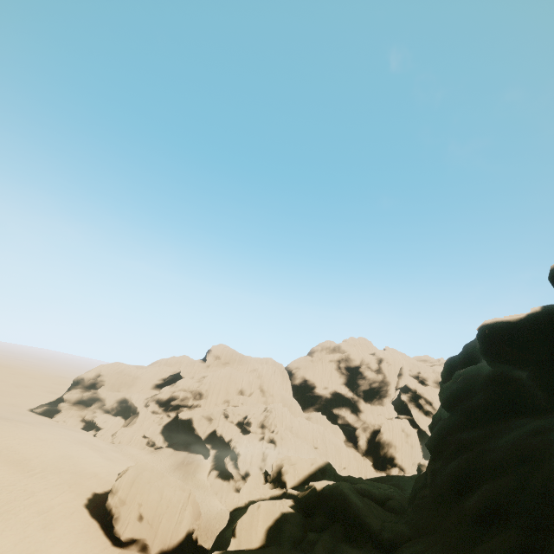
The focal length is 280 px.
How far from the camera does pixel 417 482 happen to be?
38.7ft

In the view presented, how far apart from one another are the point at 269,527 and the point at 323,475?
52.9ft

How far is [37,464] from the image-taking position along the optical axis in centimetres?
2933

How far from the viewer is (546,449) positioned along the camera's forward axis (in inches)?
285

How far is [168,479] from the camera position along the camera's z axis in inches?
1202

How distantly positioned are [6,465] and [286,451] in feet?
115

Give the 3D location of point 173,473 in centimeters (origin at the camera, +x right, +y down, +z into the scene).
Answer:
(-1691, 3219, 4528)

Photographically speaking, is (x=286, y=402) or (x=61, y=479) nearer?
(x=61, y=479)

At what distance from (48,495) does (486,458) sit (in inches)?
1374

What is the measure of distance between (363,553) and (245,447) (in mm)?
45172

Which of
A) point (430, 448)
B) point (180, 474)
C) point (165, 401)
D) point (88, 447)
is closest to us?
point (430, 448)

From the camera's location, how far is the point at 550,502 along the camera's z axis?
6121 mm

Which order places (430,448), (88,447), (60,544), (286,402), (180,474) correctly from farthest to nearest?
(286,402)
(180,474)
(88,447)
(60,544)
(430,448)

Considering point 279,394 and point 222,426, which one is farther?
point 279,394

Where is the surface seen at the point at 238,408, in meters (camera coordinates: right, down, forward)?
(-8.47, 28.84, 60.91)

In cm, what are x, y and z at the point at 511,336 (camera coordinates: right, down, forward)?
(849, 215, 1005)

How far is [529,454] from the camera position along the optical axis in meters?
7.45

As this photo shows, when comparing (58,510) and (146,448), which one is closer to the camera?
(58,510)

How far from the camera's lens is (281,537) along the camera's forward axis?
10.1 metres

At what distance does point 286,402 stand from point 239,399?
44.3 ft

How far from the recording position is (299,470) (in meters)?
24.8

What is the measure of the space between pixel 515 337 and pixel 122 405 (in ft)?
264

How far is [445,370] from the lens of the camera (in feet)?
94.2
